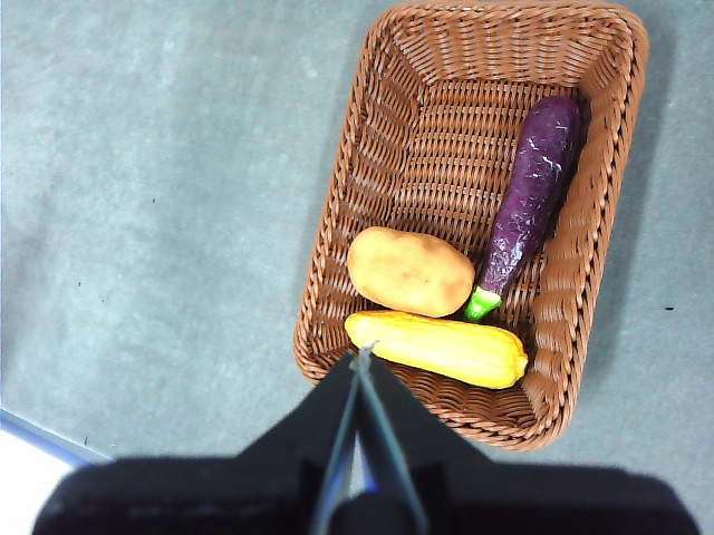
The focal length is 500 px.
I need the width of the yellow bumpy corn cob. No need to be exact. Write numbers in words. Thirty-seven millimetres.
Set the gripper width for the potato: how wide is it? No need to be exact. Write numbers in words. Fifty-six millimetres.
What's the straight distance from the dark-purple eggplant seen at (532, 203) over to the yellow bumpy corn cob seen at (437, 347)? No need to be exact. Write numbers in words. One hundred seventeen millimetres.
